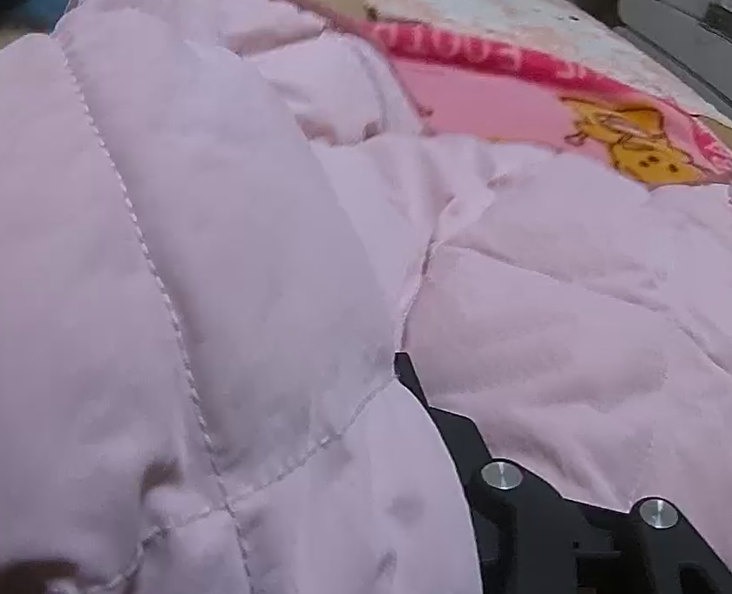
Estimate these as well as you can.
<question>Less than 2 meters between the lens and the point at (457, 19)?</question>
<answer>yes</answer>
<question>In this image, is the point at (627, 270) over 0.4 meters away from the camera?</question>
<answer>no</answer>
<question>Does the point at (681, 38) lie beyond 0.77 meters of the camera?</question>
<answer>yes</answer>
